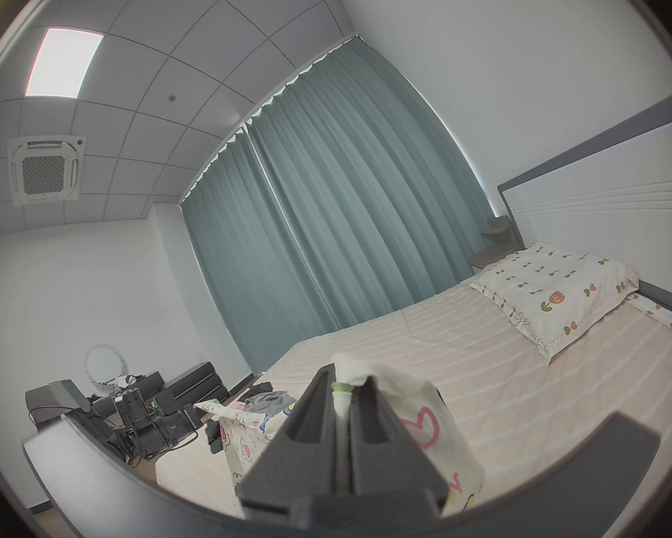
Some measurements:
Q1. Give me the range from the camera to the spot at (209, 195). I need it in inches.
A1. Approximately 89.3 inches.

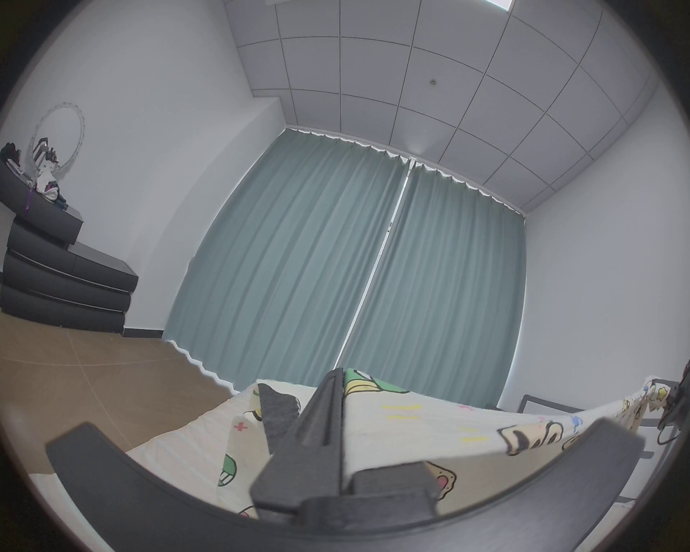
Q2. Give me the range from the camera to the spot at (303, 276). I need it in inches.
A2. Approximately 60.2 inches.

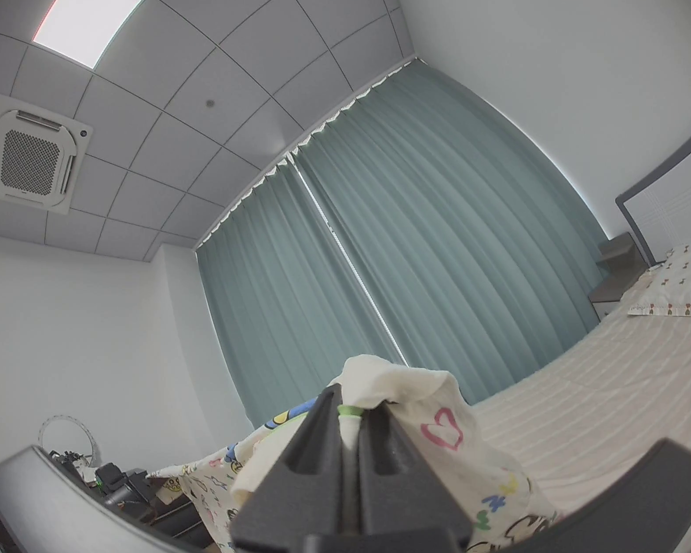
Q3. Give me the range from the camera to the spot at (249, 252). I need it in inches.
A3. Approximately 84.4 inches.

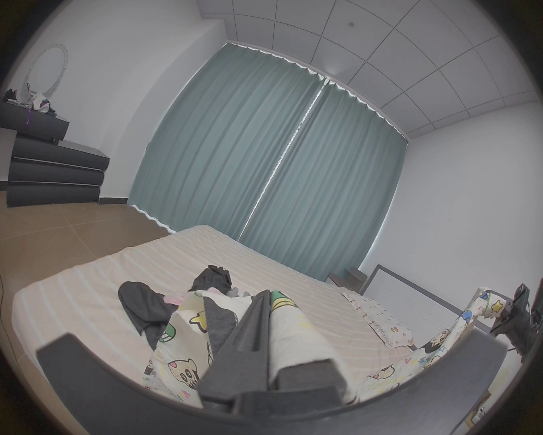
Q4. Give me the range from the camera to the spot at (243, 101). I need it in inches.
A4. Approximately 59.2 inches.

